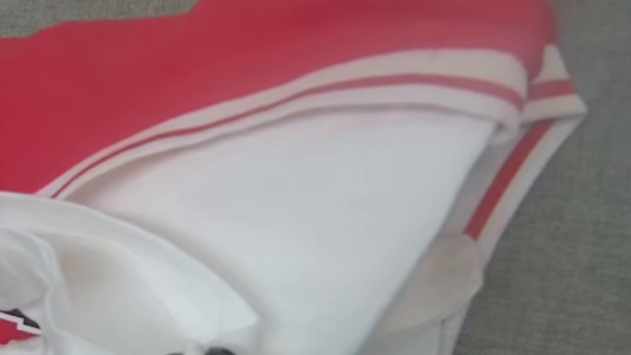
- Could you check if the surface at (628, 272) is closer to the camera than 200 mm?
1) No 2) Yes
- 2
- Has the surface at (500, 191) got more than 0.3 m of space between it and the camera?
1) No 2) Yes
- 1
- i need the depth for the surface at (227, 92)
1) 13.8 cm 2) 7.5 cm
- 1
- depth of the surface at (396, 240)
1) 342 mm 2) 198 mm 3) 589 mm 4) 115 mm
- 4
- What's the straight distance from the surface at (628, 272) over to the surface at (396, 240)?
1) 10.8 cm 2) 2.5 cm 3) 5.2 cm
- 3
